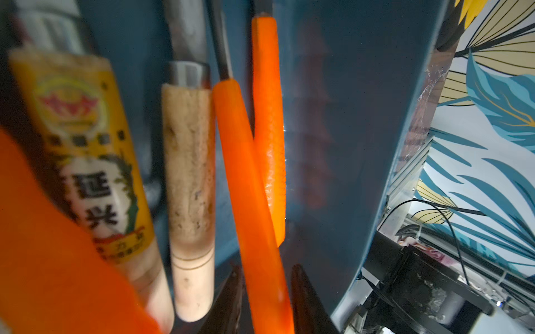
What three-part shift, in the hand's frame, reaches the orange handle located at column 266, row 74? The move is 0 mm to the left, 84 mm up and 49 mm forward.
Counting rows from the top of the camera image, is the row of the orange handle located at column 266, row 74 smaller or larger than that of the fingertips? The row number is smaller for the orange handle located at column 266, row 74.
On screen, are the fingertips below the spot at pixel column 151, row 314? No.
